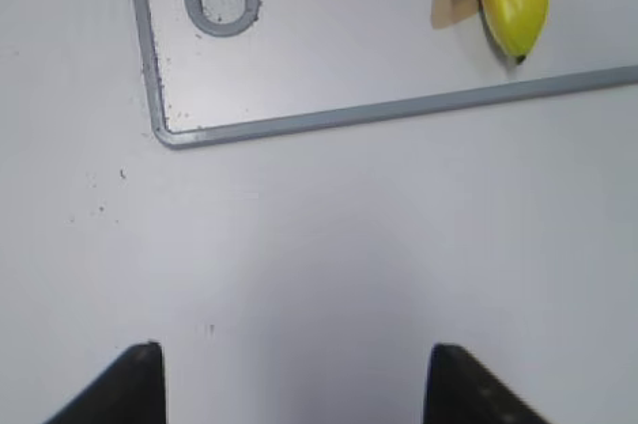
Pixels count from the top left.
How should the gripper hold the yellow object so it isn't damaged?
Gently, without squeezing hard.
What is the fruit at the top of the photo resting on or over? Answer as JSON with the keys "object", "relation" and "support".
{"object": "banana", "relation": "on", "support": "white board with a grey border"}
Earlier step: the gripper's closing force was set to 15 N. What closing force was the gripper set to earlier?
The gripper's closing force was set to 15 N.
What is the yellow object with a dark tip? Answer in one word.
Banana
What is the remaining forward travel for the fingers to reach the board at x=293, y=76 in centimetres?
26.7
